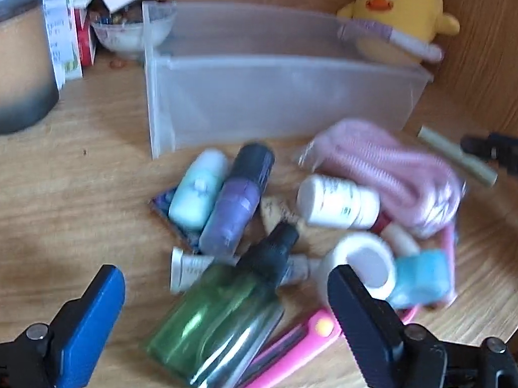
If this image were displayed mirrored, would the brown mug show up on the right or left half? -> right
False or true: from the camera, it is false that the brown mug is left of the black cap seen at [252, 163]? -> false
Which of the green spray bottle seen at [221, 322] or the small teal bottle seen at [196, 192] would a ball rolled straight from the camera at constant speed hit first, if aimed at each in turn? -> the green spray bottle
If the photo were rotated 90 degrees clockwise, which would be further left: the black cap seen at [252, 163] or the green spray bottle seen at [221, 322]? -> the green spray bottle
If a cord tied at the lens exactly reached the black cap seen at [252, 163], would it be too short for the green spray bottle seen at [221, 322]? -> no
